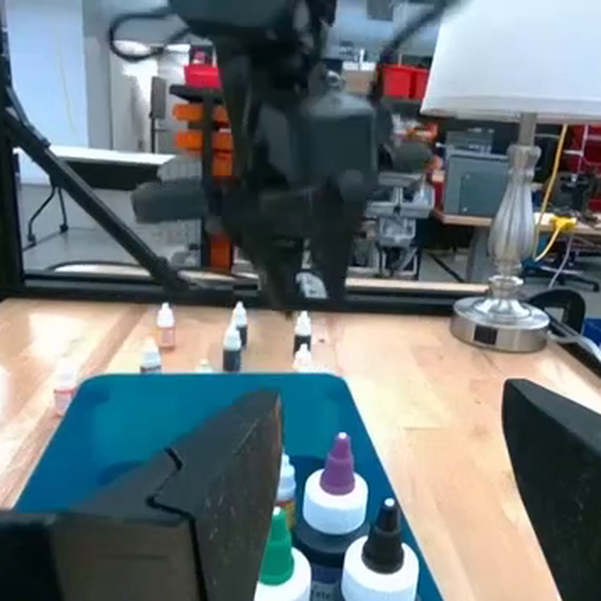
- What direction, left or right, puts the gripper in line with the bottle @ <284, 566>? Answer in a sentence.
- Relative to the end effector, the bottle @ <284, 566> falls on the left.
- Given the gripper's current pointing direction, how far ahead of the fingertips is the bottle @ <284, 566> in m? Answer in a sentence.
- In the pointing direction, the distance still to close between the jaws and the bottle @ <284, 566> is 0.049 m.
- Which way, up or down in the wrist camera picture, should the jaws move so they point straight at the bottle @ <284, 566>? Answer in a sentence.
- Going by the hand-eye camera, the hand must shift toward the bottle @ <284, 566> down.
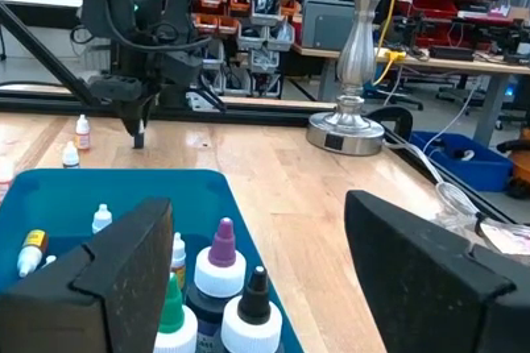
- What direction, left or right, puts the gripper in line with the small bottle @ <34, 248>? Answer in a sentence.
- Relative to the end effector, the small bottle @ <34, 248> falls on the left.
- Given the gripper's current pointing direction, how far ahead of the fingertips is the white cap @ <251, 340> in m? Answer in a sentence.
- In the pointing direction, the distance still to close between the jaws and the white cap @ <251, 340> is 0.048 m.
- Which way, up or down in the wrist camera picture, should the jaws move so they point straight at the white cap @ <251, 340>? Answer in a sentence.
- Going by the hand-eye camera, the hand must shift toward the white cap @ <251, 340> down.
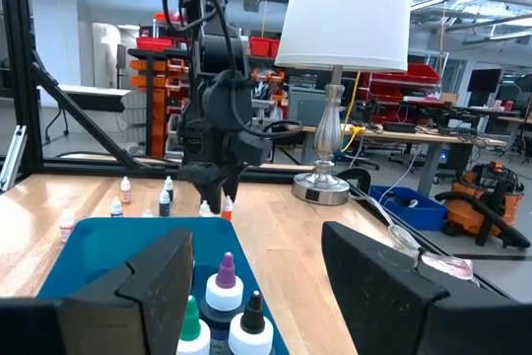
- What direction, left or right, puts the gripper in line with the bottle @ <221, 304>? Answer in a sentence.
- Relative to the end effector, the bottle @ <221, 304> falls on the left.
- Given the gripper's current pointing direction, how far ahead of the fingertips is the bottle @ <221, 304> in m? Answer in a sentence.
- In the pointing direction, the distance still to close between the jaws and the bottle @ <221, 304> is 0.086 m.
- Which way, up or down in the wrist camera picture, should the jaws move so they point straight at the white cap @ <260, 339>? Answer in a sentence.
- Going by the hand-eye camera, the hand must shift toward the white cap @ <260, 339> down.
